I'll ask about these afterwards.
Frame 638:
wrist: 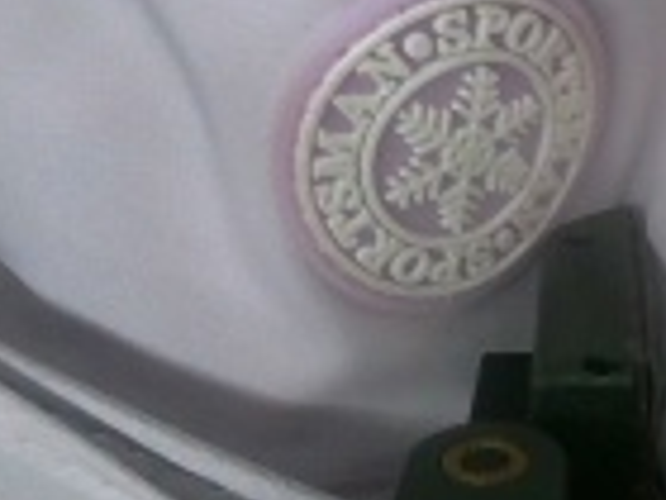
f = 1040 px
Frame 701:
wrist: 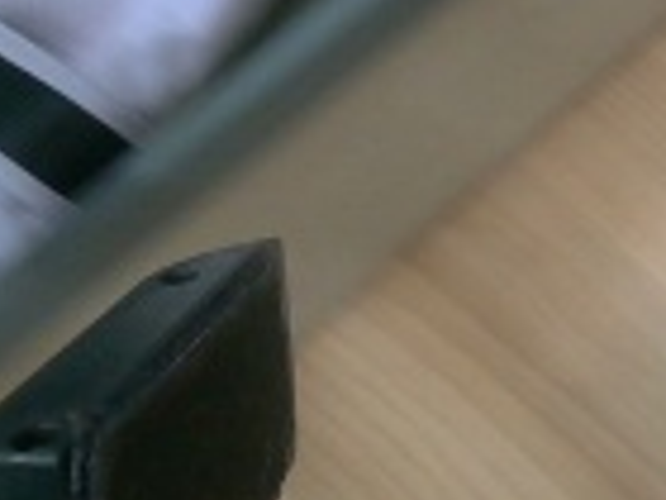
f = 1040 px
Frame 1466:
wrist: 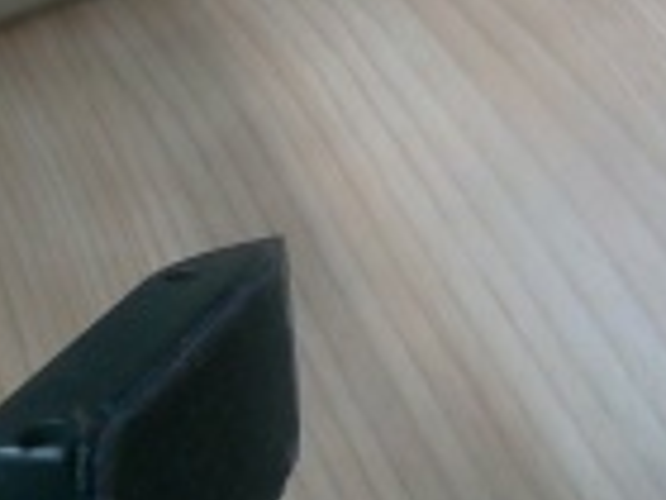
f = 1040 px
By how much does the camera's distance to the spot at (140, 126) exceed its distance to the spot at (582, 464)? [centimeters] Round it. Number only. 6
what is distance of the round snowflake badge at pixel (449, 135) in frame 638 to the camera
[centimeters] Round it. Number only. 8
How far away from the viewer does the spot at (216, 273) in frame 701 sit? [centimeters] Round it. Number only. 9
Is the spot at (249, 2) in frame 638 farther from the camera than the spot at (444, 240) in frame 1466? No
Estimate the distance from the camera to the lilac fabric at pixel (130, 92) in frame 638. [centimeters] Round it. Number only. 9
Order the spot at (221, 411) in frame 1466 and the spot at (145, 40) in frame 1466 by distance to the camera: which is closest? spot at (221, 411) in frame 1466
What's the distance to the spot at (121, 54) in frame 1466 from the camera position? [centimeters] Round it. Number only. 22
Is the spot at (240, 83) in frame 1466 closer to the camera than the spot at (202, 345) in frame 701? No
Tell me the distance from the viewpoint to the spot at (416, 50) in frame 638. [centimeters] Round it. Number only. 8
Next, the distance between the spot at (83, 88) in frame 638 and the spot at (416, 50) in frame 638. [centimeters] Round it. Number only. 3
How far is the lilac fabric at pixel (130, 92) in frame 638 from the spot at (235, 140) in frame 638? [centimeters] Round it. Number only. 1
